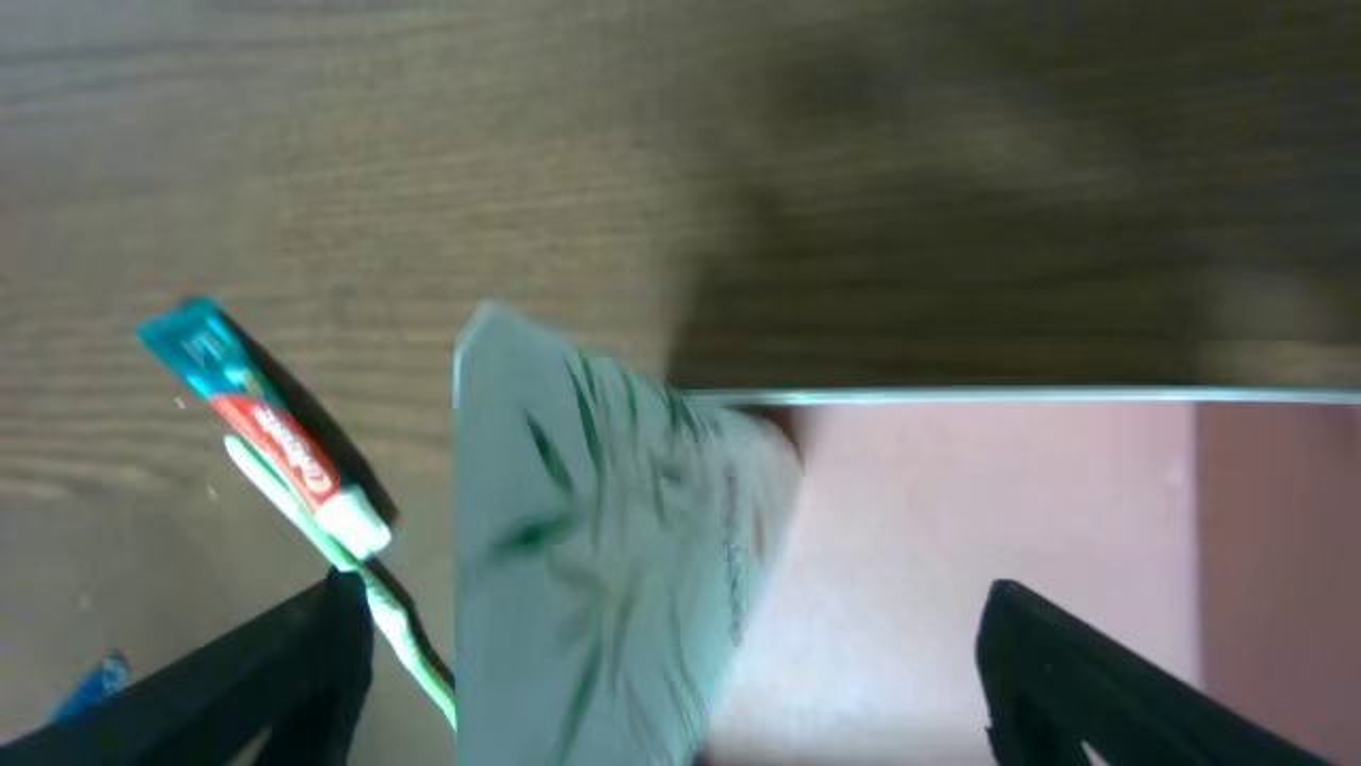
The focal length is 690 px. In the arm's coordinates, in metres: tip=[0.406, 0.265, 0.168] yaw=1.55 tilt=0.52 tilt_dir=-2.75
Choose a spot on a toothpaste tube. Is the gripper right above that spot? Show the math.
Toothpaste tube: pixel (192, 339)
Spot straight below the gripper: (776, 492)
Gap right in the picture ≈ -0.258 m
Gap up in the picture ≈ 0.061 m
Picture right, in the arm's axes = (cos(yaw), sin(yaw)) = (cos(1.55), sin(1.55)) = (0.021, 1.000)
Picture up, in the arm's axes = (-sin(yaw), cos(yaw)) = (-1.000, 0.021)
Move = gap right × picture right + gap up × picture up = -0.258 × (0.021, 1.000) + 0.061 × (-1.000, 0.021) = (-0.066, -0.257) m
Goal = tip + move = (0.406, 0.265) + (-0.066, -0.257) = (0.340, 0.008) m
Length of the move = √((-0.066)² + (-0.257)²) = 0.265 m
Lined up (within 0.02 m)? 0.265 ≥ 0.02, so no
